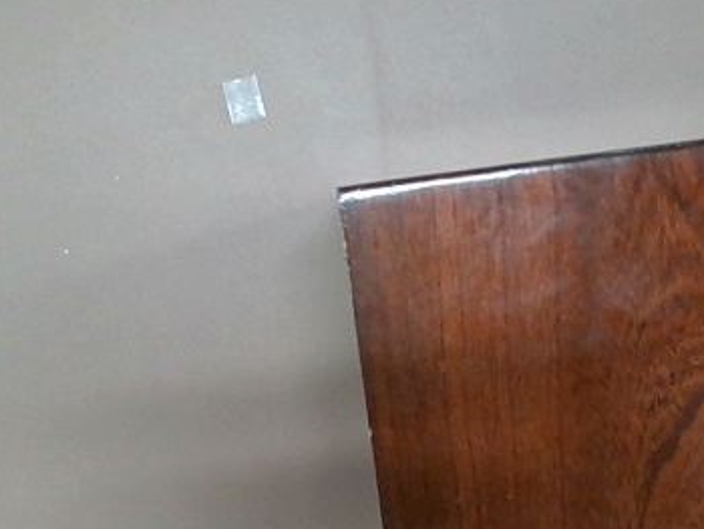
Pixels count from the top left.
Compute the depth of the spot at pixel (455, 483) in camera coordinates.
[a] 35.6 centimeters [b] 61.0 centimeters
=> a
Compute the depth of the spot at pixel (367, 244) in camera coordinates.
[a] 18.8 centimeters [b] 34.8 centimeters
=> b
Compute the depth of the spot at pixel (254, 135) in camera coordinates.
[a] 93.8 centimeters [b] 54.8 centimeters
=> b
